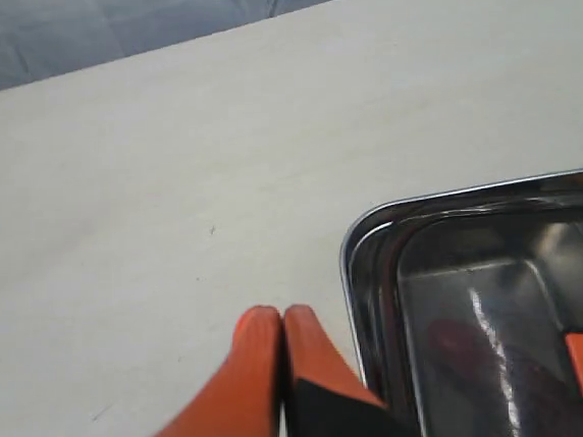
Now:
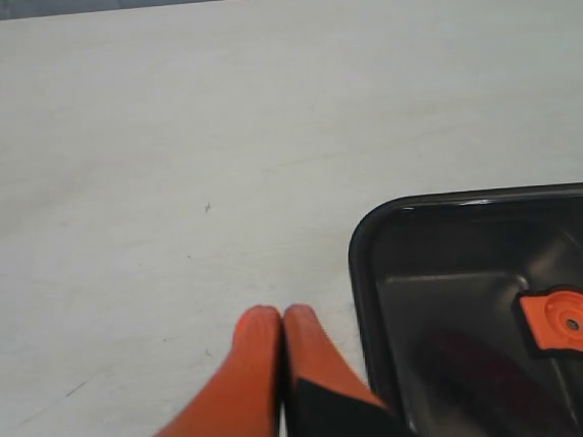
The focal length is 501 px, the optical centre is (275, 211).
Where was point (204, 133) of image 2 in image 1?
[206, 160]
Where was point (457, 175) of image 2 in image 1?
[455, 168]
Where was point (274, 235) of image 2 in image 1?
[277, 248]
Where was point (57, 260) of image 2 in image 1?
[79, 294]
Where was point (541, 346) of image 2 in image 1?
moved
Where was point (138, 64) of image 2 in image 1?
[142, 104]
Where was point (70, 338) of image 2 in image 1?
[94, 366]
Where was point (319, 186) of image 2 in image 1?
[318, 196]
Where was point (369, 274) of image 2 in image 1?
[356, 275]
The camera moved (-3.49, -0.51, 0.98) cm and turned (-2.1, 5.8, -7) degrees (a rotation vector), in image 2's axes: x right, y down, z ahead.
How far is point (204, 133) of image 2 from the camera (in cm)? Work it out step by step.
Match in image 1: (206, 160)
Lens distortion: small
Without the rotation = (206, 160) rotated by (2.1, -5.8, 7) degrees = (161, 129)
Parallax in x = 161 - 204 = -43 px
Pixels from centre = 161 - 275 = -114 px
Depth = (focal length * move right - pixels from centre * move ahead) / parallax = (501 * (-3.49) - (-114) * 0.98) / (-43) = (-1748.49 - (-111.72)) / (-43) = -1636.77 / (-43) = 38.1 cm
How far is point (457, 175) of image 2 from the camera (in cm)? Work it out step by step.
Match in image 1: (455, 168)
Lens distortion: small
Without the rotation = (455, 168) rotated by (2.1, -5.8, 7) degrees = (405, 170)
Parallax in x = 405 - 457 = -52 px
Pixels from centre = 405 - 275 = 130 px
Depth = (focal length * move right - pixels from centre * move ahead) / parallax = (501 * (-3.49) - 130 * 0.98) / (-52) = (-1748.49 - 127.4) / (-52) = -1875.89 / (-52) = 36.1 cm
